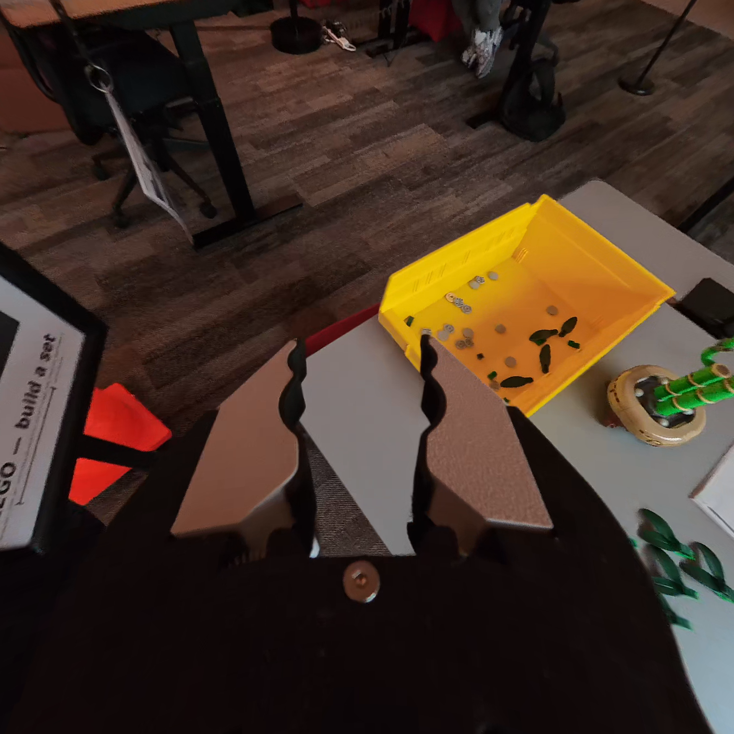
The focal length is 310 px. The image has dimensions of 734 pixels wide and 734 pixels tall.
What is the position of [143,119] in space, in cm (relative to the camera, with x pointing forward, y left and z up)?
(130.7, 94.7, 104.9)

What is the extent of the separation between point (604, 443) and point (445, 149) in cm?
202.5

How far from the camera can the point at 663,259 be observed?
54.3 centimetres

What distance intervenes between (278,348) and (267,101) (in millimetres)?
1796

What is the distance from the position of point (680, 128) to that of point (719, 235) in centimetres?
103.6

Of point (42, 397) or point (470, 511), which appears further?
point (42, 397)

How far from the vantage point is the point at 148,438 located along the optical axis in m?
1.005

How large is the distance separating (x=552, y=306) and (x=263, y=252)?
1.301 meters

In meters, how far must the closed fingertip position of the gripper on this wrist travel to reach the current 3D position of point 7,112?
2.685

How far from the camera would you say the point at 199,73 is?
96.5 centimetres

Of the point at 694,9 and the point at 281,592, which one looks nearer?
the point at 281,592

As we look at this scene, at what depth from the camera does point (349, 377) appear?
16.48 inches

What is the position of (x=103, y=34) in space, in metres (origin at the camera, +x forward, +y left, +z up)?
(0.934, 0.800, 1.009)

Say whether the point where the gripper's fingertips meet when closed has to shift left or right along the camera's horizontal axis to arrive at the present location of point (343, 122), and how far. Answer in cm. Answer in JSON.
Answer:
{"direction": "left", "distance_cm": 14.2}

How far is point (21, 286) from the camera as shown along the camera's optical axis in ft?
0.858

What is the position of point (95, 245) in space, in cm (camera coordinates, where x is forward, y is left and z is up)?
(139.2, 122.8, 55.1)

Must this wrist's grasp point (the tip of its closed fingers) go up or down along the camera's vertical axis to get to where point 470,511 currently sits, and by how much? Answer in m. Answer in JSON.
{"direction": "down", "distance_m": 0.043}

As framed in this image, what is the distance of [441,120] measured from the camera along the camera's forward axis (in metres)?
1.967

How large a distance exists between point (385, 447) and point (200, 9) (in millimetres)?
1251

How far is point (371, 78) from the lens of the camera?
84.47 inches

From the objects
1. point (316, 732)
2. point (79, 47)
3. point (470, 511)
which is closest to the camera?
point (316, 732)

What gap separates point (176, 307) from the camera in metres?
1.279

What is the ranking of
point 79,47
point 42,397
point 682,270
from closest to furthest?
1. point 42,397
2. point 682,270
3. point 79,47

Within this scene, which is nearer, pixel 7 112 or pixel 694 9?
pixel 7 112

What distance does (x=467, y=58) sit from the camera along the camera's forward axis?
223.3 cm

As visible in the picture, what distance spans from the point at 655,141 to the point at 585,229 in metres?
2.562

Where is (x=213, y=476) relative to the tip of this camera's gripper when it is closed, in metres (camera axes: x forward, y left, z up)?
(-0.081, 0.034, -0.039)
